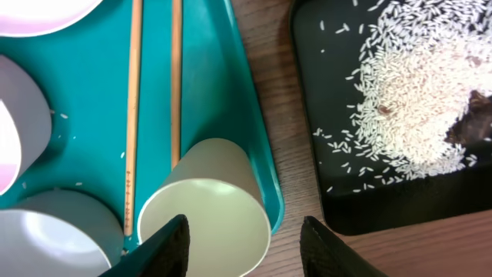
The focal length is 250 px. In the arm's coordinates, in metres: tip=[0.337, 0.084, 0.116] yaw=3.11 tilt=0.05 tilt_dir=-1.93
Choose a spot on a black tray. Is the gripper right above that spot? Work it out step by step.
Black tray: pixel (427, 199)
Going straight down, the gripper lands at: (242, 125)
Gap right in the image ≈ 0.157 m
Gap up in the image ≈ -0.060 m
Image right, in the arm's axes = (cos(yaw), sin(yaw)) = (cos(3.11), sin(3.11)) = (-1.000, 0.032)
Image up, in the arm's axes = (-sin(yaw), cos(yaw)) = (-0.032, -1.000)
Move = gap right × image right + gap up × image up = 0.157 × (-1.000, 0.032) + (-0.060) × (-0.032, -1.000) = (-0.155, 0.065) m
New position = tip + move = (0.337, 0.084) + (-0.155, 0.065) = (0.182, 0.149) m
Distance to move = √((-0.155)² + 0.065²) = 0.168 m
Lined up (within 0.02 m)? 0.168 ≥ 0.02, so no
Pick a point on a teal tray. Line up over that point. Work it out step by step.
Teal tray: pixel (74, 58)
Going straight down, the gripper lands at: (242, 125)
Gap right in the image ≈ -0.128 m
Gap up in the image ≈ 0.052 m
Image right, in the arm's axes = (cos(yaw), sin(yaw)) = (cos(3.11), sin(3.11)) = (-1.000, 0.032)
Image up, in the arm's axes = (-sin(yaw), cos(yaw)) = (-0.032, -1.000)
Move = gap right × image right + gap up × image up = -0.128 × (-1.000, 0.032) + 0.052 × (-0.032, -1.000) = (0.126, -0.056) m
New position = tip + move = (0.337, 0.084) + (0.126, -0.056) = (0.463, 0.028) m
Distance to move = √(0.126² + (-0.056)²) = 0.138 m
Already lined up (within 0.02 m)? 0.138 ≥ 0.02, so no
